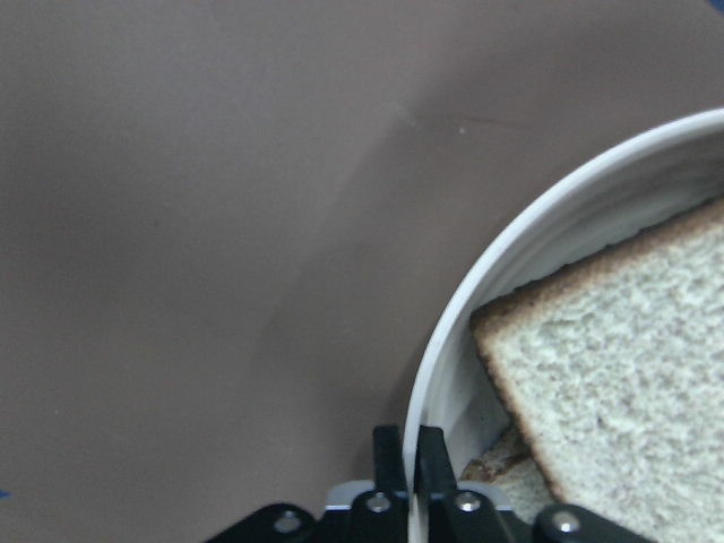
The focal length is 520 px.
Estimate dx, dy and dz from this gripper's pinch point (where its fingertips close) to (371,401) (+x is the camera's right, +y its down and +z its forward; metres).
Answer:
(-0.010, -0.015, 0.013)

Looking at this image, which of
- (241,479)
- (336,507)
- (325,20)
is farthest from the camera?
(241,479)

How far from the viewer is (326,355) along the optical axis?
0.550ft

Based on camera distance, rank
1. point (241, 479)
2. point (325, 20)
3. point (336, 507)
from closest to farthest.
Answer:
point (336, 507) < point (325, 20) < point (241, 479)

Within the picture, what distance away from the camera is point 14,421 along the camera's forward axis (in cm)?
16.4

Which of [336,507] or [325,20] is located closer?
[336,507]

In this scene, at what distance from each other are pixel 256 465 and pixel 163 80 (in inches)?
4.87

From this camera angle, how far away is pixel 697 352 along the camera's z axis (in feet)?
0.45

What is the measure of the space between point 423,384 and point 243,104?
9.3cm

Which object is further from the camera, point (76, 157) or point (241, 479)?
point (241, 479)

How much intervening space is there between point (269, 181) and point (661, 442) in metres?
0.13

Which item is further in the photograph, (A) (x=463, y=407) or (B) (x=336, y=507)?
(A) (x=463, y=407)

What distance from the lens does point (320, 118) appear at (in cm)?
14.7

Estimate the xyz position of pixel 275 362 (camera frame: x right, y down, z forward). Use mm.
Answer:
(-29, 29, 167)

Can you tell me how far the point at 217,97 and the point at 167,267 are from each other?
0.05 m

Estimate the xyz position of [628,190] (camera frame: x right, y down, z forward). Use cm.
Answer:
(7.4, -2.3, 14.9)

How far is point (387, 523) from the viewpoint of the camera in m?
0.11

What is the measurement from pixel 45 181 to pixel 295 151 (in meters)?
0.07

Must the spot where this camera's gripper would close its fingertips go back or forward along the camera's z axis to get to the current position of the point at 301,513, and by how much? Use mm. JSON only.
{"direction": "back", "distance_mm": 51}

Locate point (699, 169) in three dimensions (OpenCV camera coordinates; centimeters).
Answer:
(9.3, -2.9, 14.7)

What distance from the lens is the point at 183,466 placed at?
0.17 meters

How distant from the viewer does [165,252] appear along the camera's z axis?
0.15 metres

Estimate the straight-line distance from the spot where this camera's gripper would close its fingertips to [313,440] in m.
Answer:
0.03

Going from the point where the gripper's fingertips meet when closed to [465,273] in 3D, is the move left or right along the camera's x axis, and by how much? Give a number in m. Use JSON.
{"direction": "right", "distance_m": 0.019}

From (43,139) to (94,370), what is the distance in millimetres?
70

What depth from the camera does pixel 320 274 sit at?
160 millimetres

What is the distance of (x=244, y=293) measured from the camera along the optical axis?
0.16m
